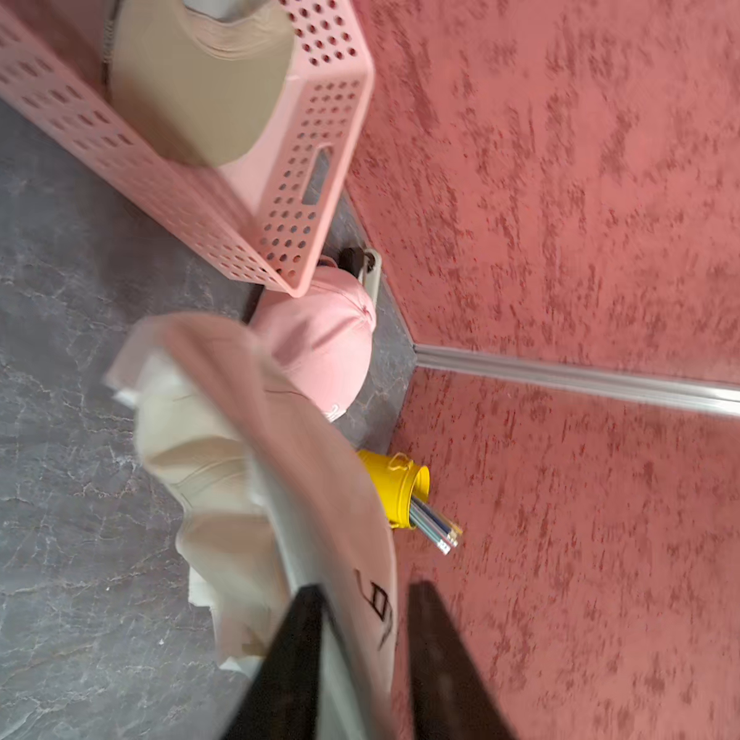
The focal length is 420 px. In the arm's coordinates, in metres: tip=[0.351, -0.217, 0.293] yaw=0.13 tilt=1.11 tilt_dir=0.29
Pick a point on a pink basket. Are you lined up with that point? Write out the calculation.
Pink basket: pixel (47, 78)
Going straight down, the gripper lands at: (365, 602)
Error right in the picture ≈ 0.078 m, ignoring height (the point only appears left of the landing spot because of the viewpoint)
Error up in the picture ≈ 0.140 m
Picture right, in the arm's axes = (cos(yaw), sin(yaw)) = (cos(0.13), sin(0.13)) = (0.992, 0.130)
Picture up, in the arm's axes = (-sin(yaw), cos(yaw)) = (-0.130, 0.992)
Move = error right × picture right + error up × picture up = 0.078 × (0.992, 0.130) + 0.140 × (-0.130, 0.992) = (0.059, 0.149) m
Target = tip + move = (0.351, -0.217) + (0.059, 0.149) = (0.410, -0.068) m
Length of the move = √(0.059² + 0.149²) = 0.160 m
Lined up (within 0.02 m)? 0.160 ≥ 0.02, so no
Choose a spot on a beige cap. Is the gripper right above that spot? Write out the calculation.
Beige cap: pixel (195, 73)
Going straight down, the gripper lands at: (365, 602)
Error right in the picture ≈ 0.199 m, ignoring height (the point only appears left of the landing spot because of the viewpoint)
Error up in the picture ≈ 0.174 m
Picture right, in the arm's axes = (cos(yaw), sin(yaw)) = (cos(0.13), sin(0.13)) = (0.992, 0.130)
Picture up, in the arm's axes = (-sin(yaw), cos(yaw)) = (-0.130, 0.992)
Move = error right × picture right + error up × picture up = 0.199 × (0.992, 0.130) + 0.174 × (-0.130, 0.992) = (0.175, 0.198) m
Target = tip + move = (0.351, -0.217) + (0.175, 0.198) = (0.526, -0.019) m
Length of the move = √(0.175² + 0.198²) = 0.264 m
Lined up (within 0.02 m)? 0.264 ≥ 0.02, so no
